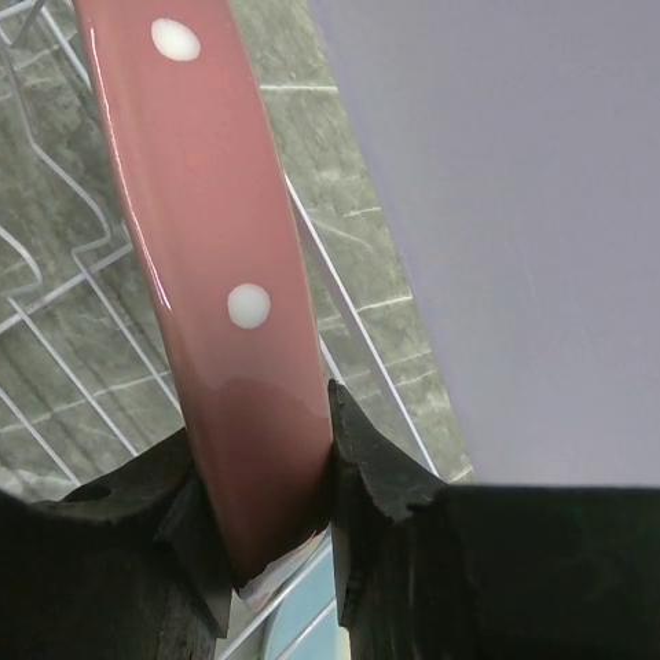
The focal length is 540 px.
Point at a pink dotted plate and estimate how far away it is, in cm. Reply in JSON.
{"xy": [202, 191], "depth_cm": 7.8}
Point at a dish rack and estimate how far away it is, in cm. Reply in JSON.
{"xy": [3, 28], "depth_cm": 24.5}
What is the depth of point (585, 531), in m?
0.032
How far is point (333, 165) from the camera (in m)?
0.345
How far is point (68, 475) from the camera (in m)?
0.281
